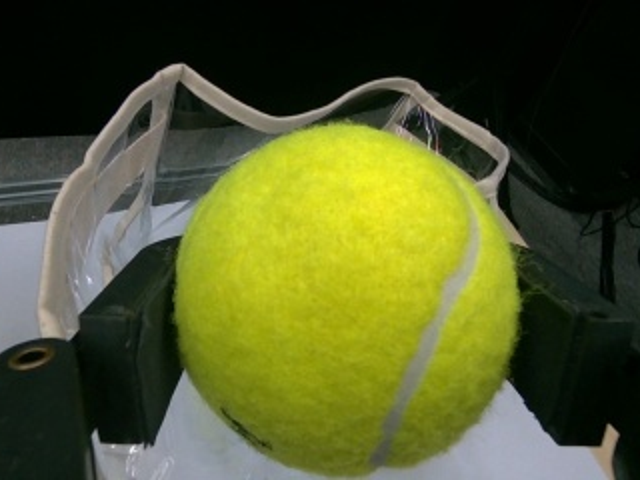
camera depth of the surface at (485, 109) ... 145 cm.
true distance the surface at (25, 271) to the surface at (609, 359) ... 41 cm.
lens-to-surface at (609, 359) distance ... 7 cm.
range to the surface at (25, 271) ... 35 cm.
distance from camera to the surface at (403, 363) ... 5 cm.
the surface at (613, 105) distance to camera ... 129 cm.
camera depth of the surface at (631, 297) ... 132 cm.
